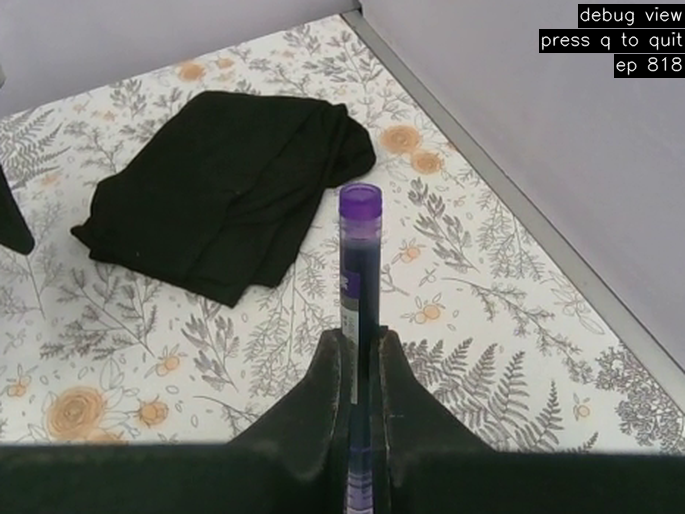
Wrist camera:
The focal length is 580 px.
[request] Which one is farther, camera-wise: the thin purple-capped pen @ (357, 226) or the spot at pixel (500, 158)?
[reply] the spot at pixel (500, 158)
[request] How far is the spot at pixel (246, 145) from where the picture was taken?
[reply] 530 mm
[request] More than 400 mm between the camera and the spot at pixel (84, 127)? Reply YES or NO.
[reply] YES
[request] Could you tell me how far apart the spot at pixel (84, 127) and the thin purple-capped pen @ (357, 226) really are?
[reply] 559 mm
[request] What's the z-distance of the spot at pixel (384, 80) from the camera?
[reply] 608 mm
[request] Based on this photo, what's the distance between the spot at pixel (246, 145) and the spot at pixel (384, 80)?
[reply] 174 mm
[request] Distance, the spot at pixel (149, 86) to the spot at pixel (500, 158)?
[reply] 382 mm
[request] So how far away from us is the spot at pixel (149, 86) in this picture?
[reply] 637 mm
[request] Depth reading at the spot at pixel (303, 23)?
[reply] 688 mm
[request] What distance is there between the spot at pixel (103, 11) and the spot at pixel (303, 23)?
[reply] 218 mm
